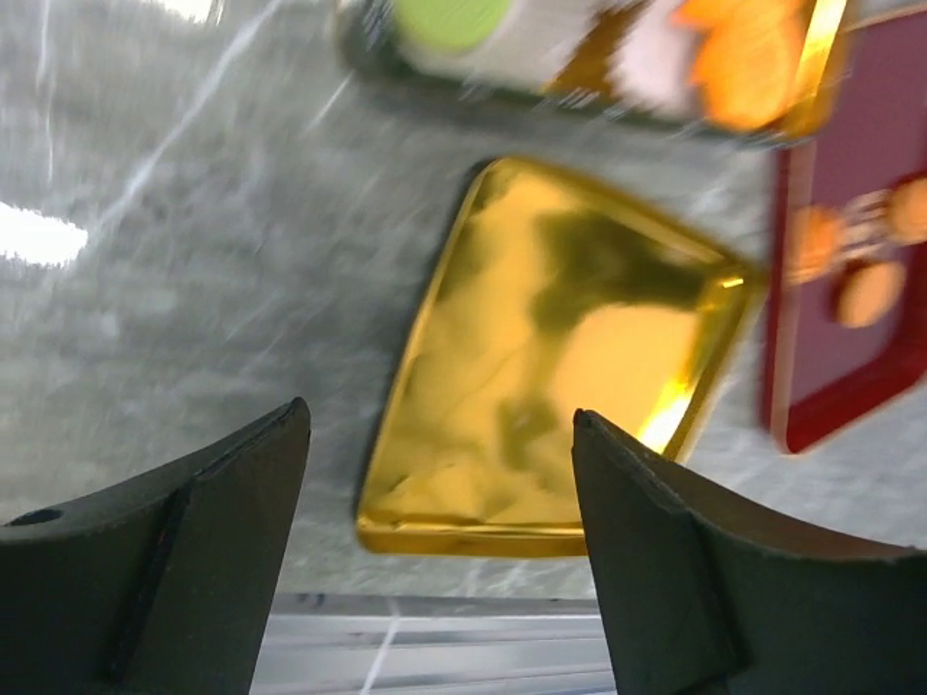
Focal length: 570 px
Compared with the spot now at the image centre, does the round orange cookie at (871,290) slip out of the picture later or earlier when the camera turns left? Answer in JSON. Answer: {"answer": "earlier"}
Which of right or left would make the claim 'the round orange cookie isn't on the gripper's ___' a lie, judging by the camera view? Answer in JSON. Answer: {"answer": "right"}
If this photo were printed as a transparency, would the red tray at (832,372) appear on the right or left when viewed face-up? Answer in JSON. Answer: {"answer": "right"}
Would the red tray at (832,372) be left of centre in a horizontally flipped copy of this image? Answer in JSON. Answer: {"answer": "yes"}
